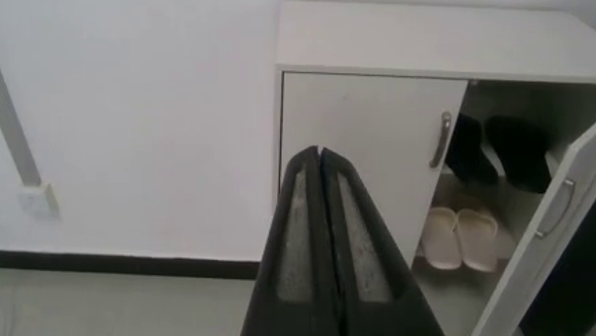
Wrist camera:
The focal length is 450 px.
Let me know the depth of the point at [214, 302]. about 107.4 centimeters
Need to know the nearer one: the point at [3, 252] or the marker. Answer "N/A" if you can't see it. N/A
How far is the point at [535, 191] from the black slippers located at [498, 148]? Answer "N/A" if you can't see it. about 10.6 centimeters
